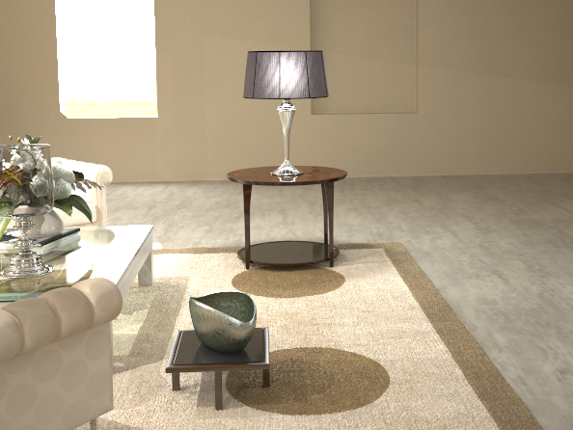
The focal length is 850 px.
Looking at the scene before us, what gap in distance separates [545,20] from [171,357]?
6258mm

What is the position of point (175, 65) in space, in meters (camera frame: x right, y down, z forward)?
(-1.04, -1.40, 7.94)

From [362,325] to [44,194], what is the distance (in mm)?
1413

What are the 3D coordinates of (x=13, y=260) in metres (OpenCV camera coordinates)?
(-1.07, 0.18, 3.45)

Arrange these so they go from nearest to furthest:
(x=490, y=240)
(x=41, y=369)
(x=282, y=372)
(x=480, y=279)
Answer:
(x=41, y=369)
(x=282, y=372)
(x=480, y=279)
(x=490, y=240)

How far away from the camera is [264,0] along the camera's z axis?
25.8 feet

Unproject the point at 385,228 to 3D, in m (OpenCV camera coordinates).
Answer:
(0.67, 0.09, 5.74)

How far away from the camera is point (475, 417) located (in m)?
2.73

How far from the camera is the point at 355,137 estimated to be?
812 cm

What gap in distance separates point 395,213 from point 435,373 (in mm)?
3237

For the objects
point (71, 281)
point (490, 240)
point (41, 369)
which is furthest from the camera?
point (71, 281)

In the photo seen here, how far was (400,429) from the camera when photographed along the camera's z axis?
2.67 meters

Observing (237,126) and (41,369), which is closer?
(41,369)

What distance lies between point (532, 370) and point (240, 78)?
17.5ft

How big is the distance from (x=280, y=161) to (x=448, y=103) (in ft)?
5.59

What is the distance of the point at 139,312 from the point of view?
3948 mm

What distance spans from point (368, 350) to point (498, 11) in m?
5.46

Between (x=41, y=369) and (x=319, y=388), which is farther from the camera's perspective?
(x=319, y=388)

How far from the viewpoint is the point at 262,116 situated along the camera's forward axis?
26.4 ft

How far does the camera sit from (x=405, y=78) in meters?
8.18

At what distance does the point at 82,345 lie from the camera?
7.82 ft

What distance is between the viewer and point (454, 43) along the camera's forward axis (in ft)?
26.2

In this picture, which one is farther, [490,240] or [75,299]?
[490,240]
